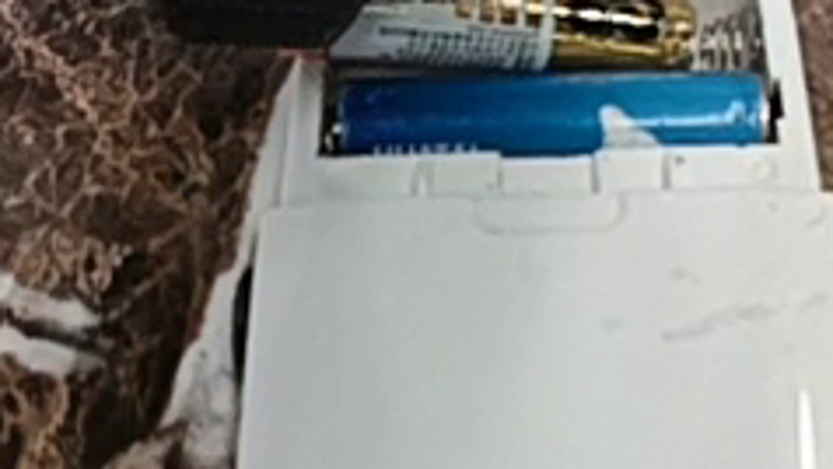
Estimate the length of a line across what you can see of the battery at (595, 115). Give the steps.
True span ≈ 4.2 cm
Edge pixels: (337, 115), (768, 115)
Span in the image = 768 - 337 = 431 px
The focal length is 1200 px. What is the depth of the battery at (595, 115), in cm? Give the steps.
Depth = focal length · true span / span in the image = 1200 · 4.2 / 431 = 11.7 cm
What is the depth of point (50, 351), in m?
0.123
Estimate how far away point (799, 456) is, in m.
0.097
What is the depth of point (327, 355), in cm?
10.3
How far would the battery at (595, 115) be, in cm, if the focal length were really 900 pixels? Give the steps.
Depth = focal length · true span / span in the image = 900 · 4.2 / 431 = 8.8 cm
